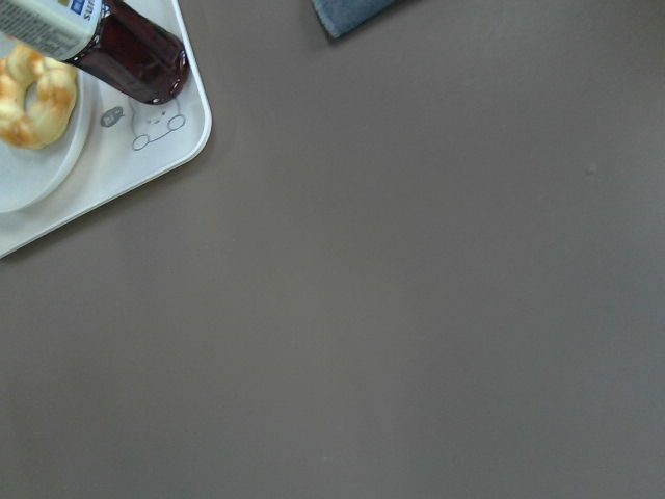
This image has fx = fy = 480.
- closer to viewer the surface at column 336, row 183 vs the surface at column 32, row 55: The surface at column 336, row 183
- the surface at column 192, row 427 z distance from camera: 40.3 centimeters
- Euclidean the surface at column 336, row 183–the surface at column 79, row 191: 25.9 centimeters
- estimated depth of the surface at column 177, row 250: 41.8 centimeters
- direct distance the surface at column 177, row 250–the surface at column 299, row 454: 19.8 centimeters
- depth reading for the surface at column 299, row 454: 36.9 centimeters
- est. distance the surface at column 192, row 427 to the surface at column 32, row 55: 36.7 centimeters
